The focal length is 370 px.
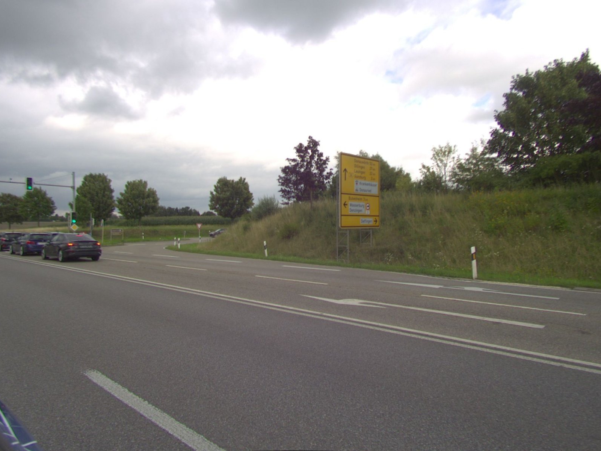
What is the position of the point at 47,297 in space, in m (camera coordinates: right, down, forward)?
(-5.81, 1.59, 8.54)

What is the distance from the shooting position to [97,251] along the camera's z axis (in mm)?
18572

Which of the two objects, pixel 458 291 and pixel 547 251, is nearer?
pixel 458 291

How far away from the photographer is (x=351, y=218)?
2037cm

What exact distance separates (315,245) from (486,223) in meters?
10.2

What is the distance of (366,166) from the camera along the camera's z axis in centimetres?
2117

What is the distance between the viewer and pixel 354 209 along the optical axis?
20.5 meters

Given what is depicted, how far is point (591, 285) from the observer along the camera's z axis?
34.9ft

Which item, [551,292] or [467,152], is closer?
[551,292]

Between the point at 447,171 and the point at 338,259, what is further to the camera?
the point at 447,171

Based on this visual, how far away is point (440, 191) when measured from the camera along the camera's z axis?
2937 cm

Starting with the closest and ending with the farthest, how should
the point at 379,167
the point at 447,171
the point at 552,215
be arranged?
the point at 552,215 → the point at 379,167 → the point at 447,171

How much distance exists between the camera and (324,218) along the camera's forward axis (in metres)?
27.7

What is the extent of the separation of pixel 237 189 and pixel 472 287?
68.8 m

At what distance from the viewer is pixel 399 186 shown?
3349cm

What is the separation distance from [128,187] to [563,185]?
72.0m

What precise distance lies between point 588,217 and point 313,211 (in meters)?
18.6

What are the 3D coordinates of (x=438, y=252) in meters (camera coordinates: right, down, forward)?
(6.67, 1.27, 18.27)

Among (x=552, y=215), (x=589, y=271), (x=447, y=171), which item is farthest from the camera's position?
(x=447, y=171)

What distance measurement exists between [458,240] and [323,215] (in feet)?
40.4

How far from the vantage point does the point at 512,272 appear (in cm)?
1424

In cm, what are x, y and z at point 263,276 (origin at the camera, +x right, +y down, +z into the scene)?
(-130, 172, 1312)

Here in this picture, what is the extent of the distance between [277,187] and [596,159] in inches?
1453
